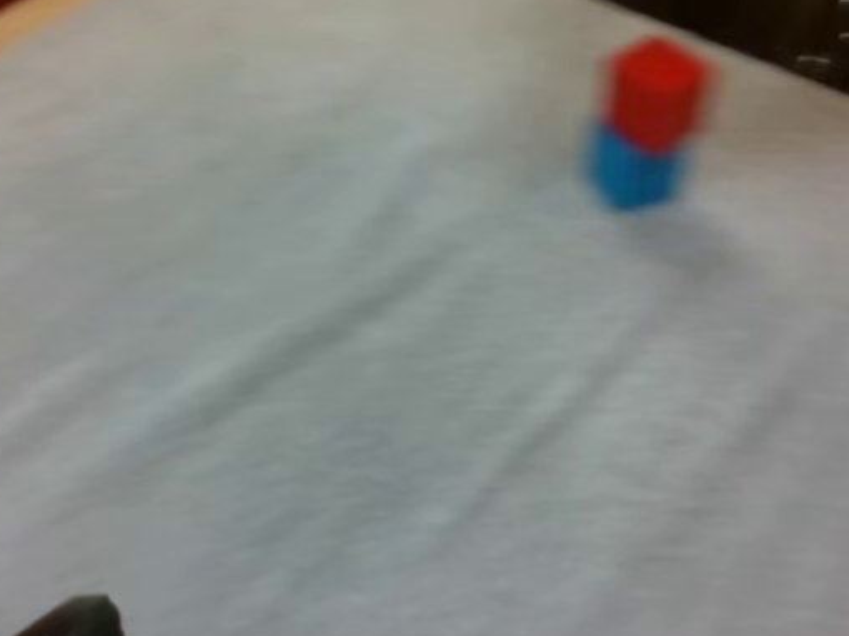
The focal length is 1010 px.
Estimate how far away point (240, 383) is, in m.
0.486
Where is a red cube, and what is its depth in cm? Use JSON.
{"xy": [655, 82], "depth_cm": 51.0}
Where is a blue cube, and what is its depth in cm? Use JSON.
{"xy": [636, 178], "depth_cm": 54.2}
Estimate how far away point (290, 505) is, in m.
0.443
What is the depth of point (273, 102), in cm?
62.7
